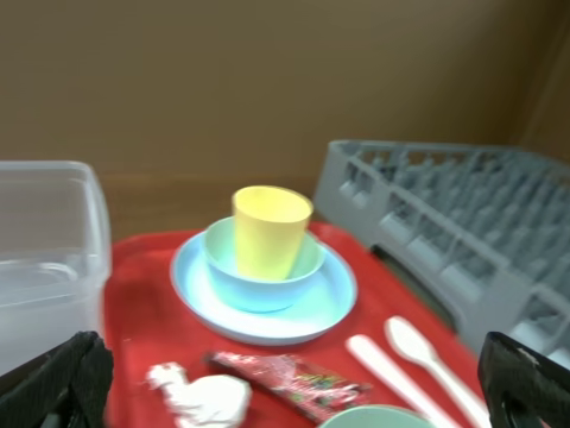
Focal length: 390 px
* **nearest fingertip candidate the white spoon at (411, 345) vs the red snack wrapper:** The red snack wrapper
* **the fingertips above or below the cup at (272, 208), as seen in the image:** Below
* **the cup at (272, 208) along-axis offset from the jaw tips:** 27.7 cm
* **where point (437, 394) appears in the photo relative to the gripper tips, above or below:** Below
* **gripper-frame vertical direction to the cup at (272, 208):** Down
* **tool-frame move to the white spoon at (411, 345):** 10.9 cm right, 19.3 cm down and 19.6 cm forward
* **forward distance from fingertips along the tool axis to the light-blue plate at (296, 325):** 20.5 cm
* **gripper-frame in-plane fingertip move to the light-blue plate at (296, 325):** 0.2 cm right and 17.6 cm down
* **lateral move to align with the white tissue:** 5.5 cm left
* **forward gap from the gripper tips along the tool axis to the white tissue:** 9.9 cm
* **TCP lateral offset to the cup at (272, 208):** 2.2 cm left
